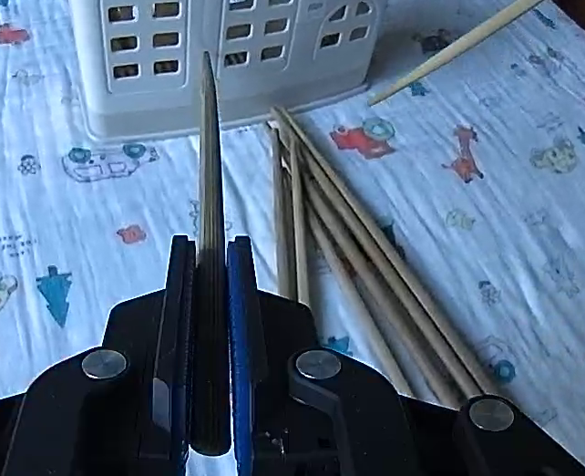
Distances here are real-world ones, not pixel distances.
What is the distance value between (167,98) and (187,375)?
250mm

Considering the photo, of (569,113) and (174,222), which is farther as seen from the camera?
(569,113)

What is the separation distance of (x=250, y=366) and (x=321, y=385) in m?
0.011

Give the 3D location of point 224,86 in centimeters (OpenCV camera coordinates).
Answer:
(-3.9, -8.7, 31.2)

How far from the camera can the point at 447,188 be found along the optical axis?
1.103 feet

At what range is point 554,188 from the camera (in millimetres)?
352

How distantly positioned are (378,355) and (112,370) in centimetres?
20.9

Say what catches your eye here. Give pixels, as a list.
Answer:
- dark chopstick [209, 161]
- pale chopstick [526, 5]

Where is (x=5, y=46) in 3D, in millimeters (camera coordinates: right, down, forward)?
(-205, -131, 348)

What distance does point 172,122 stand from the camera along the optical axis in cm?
32.2

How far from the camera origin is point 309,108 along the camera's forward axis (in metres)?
0.358

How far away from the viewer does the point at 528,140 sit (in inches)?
14.69

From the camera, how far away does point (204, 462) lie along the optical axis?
0.761ft

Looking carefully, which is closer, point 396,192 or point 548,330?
point 548,330

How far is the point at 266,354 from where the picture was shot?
0.086 m

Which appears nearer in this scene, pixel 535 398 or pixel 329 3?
pixel 535 398

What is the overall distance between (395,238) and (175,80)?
151 millimetres

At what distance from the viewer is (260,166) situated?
32.8cm
